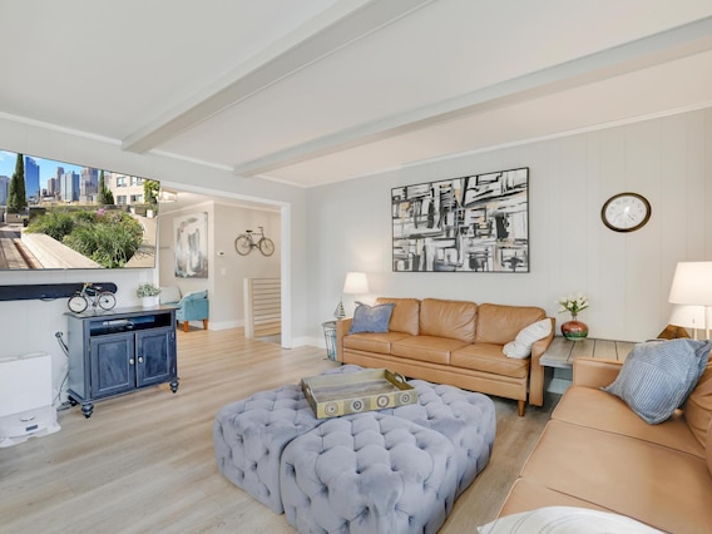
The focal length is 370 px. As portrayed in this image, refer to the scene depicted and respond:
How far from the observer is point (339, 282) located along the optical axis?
5460 millimetres

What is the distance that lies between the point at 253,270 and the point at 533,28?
6.92 meters

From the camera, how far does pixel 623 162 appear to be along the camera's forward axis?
328 cm

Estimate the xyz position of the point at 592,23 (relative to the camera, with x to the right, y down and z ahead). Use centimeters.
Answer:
(124, -128, 193)

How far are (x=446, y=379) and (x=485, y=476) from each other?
1.27m

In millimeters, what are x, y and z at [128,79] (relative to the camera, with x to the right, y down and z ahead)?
(-1570, -1294, 2529)

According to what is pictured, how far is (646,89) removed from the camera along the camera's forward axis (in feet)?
8.84

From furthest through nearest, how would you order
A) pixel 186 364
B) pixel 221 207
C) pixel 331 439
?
1. pixel 221 207
2. pixel 186 364
3. pixel 331 439

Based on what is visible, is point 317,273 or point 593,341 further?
point 317,273

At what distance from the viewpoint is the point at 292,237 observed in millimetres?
5582

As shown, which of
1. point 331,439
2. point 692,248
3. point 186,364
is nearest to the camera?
point 331,439

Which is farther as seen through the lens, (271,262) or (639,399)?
(271,262)

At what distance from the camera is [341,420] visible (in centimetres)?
202

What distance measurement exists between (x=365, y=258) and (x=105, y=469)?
11.7 ft

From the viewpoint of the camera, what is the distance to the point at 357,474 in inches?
61.2

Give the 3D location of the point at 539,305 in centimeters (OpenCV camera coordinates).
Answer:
(186, 38, 372)

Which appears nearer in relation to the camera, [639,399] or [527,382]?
[639,399]

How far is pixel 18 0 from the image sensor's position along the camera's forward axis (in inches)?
70.4

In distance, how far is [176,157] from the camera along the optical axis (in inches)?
165

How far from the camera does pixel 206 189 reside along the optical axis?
177 inches

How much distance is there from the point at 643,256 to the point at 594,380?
1.47m

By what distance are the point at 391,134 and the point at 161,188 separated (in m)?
2.64

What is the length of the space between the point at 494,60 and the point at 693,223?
222cm
